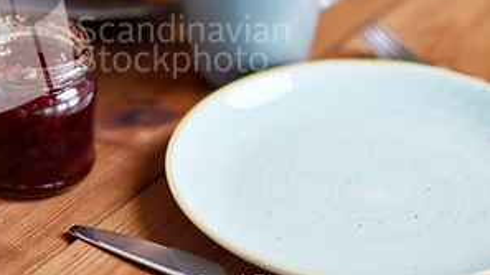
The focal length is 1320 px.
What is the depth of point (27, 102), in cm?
59.8
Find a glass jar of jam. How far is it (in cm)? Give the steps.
Position in the image: (32, 106)
Endpoints: (25, 195), (38, 15)
Size in pixels = sqrt((38 - 25)^2 + (195 - 15)^2) = 180 px
Actual size: about 8.3 cm
Distance = focal length * actual size / size in pixels = 1320 * 8.3 / 180 = 60.9 cm
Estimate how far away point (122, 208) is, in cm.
60.9
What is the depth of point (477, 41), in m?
0.73
